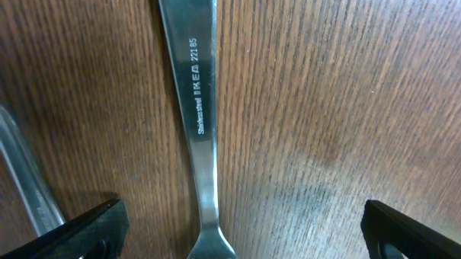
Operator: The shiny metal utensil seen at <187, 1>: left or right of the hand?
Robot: left
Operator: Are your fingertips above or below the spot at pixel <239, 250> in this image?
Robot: above
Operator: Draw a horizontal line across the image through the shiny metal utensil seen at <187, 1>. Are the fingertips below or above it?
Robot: below
